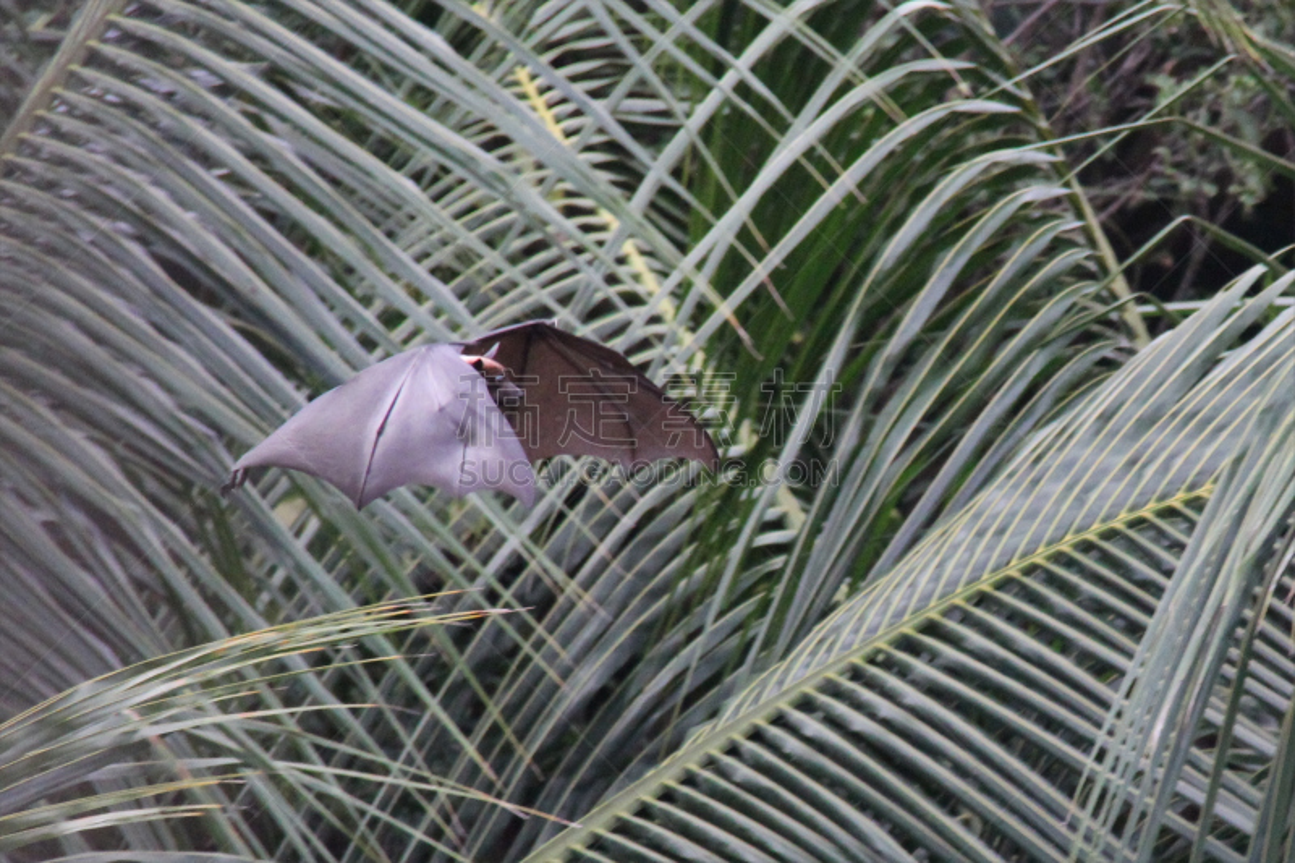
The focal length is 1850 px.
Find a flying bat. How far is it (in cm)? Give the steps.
Position in the image: (479, 418)
Endpoints: (237, 462), (688, 413)
Size in pixels = sqrt((688 - 237)**2 + (462 - 413)**2) = 454 px
Actual size ~ 78.0 cm
Depth = focal length * actual size / size in pixels = 1850 * 78.0 / 454 = 317.8 cm
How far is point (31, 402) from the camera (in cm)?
269.4
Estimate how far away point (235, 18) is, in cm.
286.4
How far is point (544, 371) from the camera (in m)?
3.702
